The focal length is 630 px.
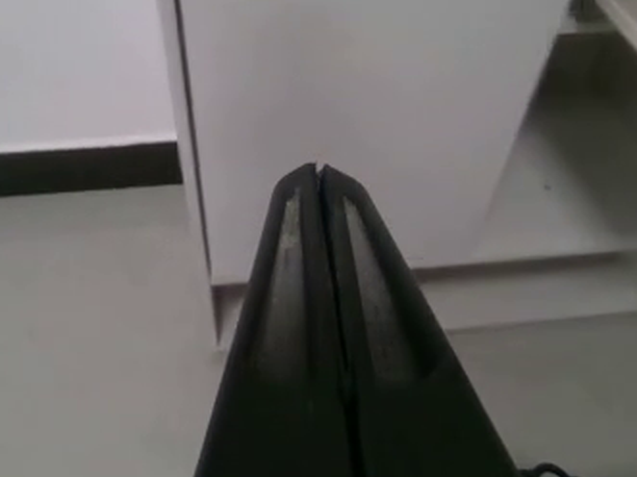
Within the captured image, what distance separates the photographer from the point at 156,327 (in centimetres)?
71.2

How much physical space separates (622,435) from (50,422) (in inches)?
24.03

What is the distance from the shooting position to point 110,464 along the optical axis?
0.621 meters

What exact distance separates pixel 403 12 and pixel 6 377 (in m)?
0.561

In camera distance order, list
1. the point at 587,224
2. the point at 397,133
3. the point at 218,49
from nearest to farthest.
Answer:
the point at 218,49, the point at 397,133, the point at 587,224

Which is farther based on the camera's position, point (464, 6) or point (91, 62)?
point (91, 62)

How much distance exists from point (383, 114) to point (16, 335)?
49.7cm

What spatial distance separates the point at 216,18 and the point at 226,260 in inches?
9.59

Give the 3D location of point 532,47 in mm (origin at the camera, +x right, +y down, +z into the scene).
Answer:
(147, -134, 442)

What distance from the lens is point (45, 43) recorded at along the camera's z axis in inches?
25.87

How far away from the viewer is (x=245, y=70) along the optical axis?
411mm

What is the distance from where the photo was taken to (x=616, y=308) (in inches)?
31.04

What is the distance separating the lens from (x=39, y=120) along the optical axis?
728mm

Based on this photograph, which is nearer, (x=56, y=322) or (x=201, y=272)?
(x=201, y=272)

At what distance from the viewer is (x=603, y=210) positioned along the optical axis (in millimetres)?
685

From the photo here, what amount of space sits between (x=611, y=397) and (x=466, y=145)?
39.5 cm

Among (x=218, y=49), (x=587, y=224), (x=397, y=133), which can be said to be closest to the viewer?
(x=218, y=49)

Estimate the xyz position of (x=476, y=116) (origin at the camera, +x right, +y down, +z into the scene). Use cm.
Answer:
(11.8, -9.3, 48.3)

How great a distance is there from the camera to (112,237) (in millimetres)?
772

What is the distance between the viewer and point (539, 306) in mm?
774

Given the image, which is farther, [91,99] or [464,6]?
[91,99]

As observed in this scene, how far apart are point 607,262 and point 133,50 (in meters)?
0.622

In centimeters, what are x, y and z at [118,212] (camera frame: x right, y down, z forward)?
(-26.2, -3.4, 79.2)
